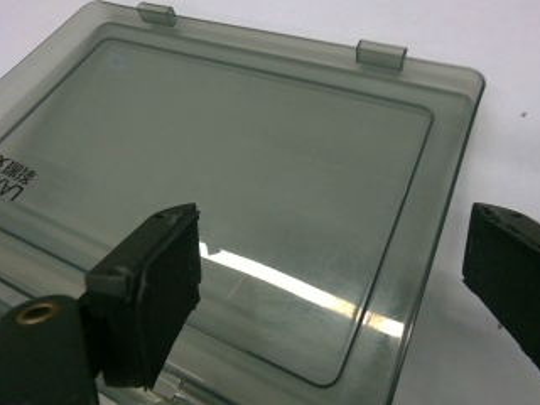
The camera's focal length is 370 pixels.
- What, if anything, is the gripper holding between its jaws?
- The gripper is not holding anything between its jaws.
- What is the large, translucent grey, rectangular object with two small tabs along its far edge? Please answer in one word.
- Box
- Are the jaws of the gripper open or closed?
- Open
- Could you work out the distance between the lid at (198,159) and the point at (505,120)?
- 12.4 cm
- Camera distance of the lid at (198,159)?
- The depth is 16.1 cm.
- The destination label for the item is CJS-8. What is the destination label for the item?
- CJS-8
